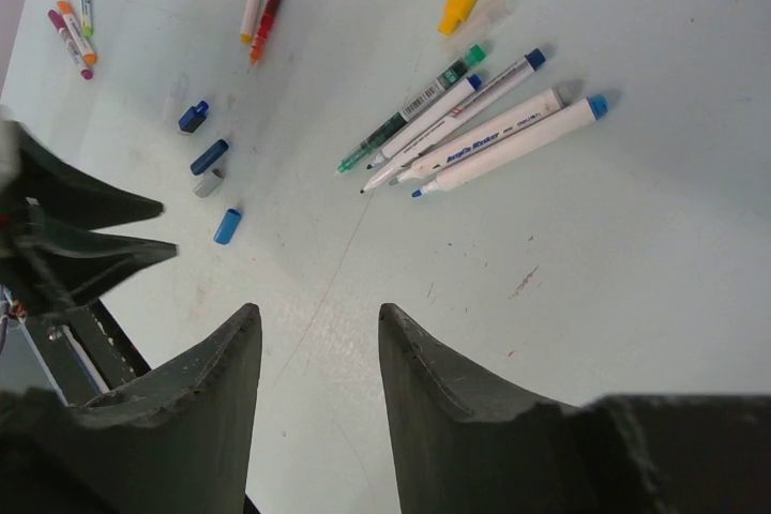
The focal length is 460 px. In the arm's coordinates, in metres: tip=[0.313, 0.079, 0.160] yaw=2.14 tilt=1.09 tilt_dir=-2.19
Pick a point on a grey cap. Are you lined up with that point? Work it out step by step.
Grey cap: pixel (211, 179)
Spot straight below the gripper: (475, 303)
Offset right in the picture ≈ -0.220 m
Offset up in the picture ≈ 0.107 m
Picture right, in the arm's axes = (cos(yaw), sin(yaw)) = (cos(2.14), sin(2.14)) = (-0.539, 0.842)
Picture up, in the arm's axes = (-sin(yaw), cos(yaw)) = (-0.842, -0.539)
Move = offset right × picture right + offset up × picture up = -0.220 × (-0.539, 0.842) + 0.107 × (-0.842, -0.539) = (0.028, -0.243) m
New position = tip + move = (0.313, 0.079) + (0.028, -0.243) = (0.341, -0.164) m
Distance to move = √(0.028² + (-0.243)²) = 0.245 m
Lined up (within 0.02 m)? 0.245 ≥ 0.02, so no
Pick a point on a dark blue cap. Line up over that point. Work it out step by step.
Dark blue cap: pixel (227, 229)
Spot straight below the gripper: (475, 303)
Offset right in the picture ≈ -0.204 m
Offset up in the picture ≈ 0.062 m
Picture right, in the arm's axes = (cos(yaw), sin(yaw)) = (cos(2.14), sin(2.14)) = (-0.539, 0.842)
Picture up, in the arm's axes = (-sin(yaw), cos(yaw)) = (-0.842, -0.539)
Move = offset right × picture right + offset up × picture up = -0.204 × (-0.539, 0.842) + 0.062 × (-0.842, -0.539) = (0.058, -0.205) m
New position = tip + move = (0.313, 0.079) + (0.058, -0.205) = (0.371, -0.126) m
Distance to move = √(0.058² + (-0.205)²) = 0.213 m
Lined up to begin with (within 0.02 m)? 0.213 ≥ 0.02, so no
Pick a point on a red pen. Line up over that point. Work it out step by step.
Red pen: pixel (255, 50)
Spot straight below the gripper: (475, 303)
Offset right in the picture ≈ -0.167 m
Offset up in the picture ≈ 0.205 m
Picture right, in the arm's axes = (cos(yaw), sin(yaw)) = (cos(2.14), sin(2.14)) = (-0.539, 0.842)
Picture up, in the arm's axes = (-sin(yaw), cos(yaw)) = (-0.842, -0.539)
Move = offset right × picture right + offset up × picture up = -0.167 × (-0.539, 0.842) + 0.205 × (-0.842, -0.539) = (-0.083, -0.251) m
New position = tip + move = (0.313, 0.079) + (-0.083, -0.251) = (0.230, -0.172) m
Distance to move = √((-0.083)² + (-0.251)²) = 0.264 m
Lined up to begin with (within 0.02 m)? 0.264 ≥ 0.02, so no
